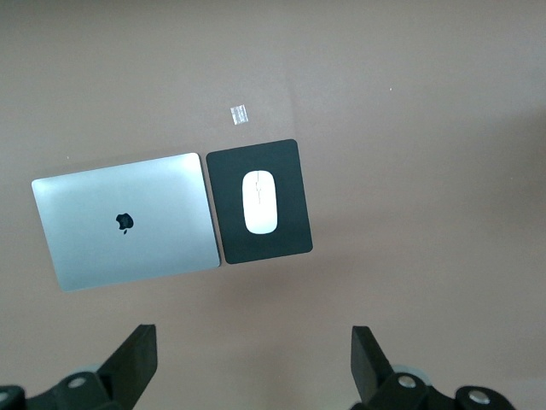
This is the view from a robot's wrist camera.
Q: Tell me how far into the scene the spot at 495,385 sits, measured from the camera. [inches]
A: 25.9 in.
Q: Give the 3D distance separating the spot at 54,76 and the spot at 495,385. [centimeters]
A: 101.1 cm.
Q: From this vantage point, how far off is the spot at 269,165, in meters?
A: 0.587 m.
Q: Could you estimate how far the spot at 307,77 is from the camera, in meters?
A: 0.565 m.
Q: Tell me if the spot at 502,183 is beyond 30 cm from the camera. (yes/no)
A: Yes.
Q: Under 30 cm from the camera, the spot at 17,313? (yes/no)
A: No.
